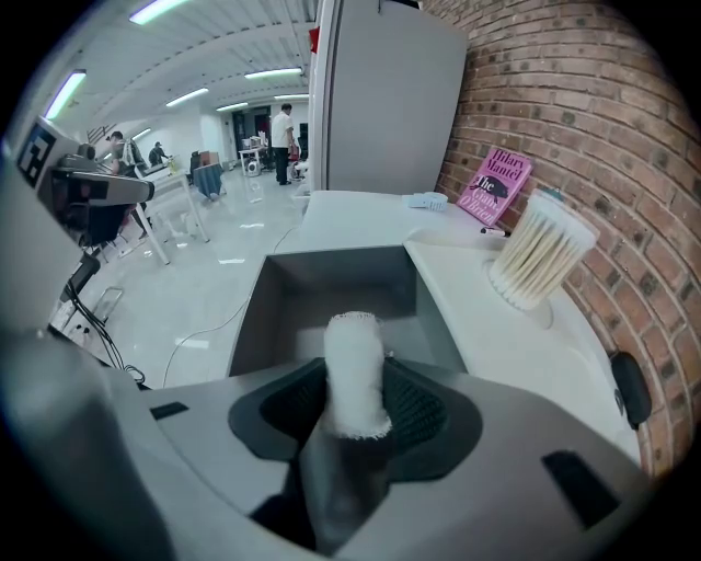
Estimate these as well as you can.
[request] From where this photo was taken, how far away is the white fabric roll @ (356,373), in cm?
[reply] approx. 8.8 centimetres
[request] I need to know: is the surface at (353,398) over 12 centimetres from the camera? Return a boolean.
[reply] false
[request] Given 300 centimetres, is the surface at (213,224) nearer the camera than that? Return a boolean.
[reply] true
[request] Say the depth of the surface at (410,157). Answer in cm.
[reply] approx. 55.8 centimetres
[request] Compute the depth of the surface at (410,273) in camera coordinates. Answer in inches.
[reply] approx. 5.9 inches
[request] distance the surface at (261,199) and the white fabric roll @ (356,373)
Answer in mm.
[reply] approx. 2548 millimetres
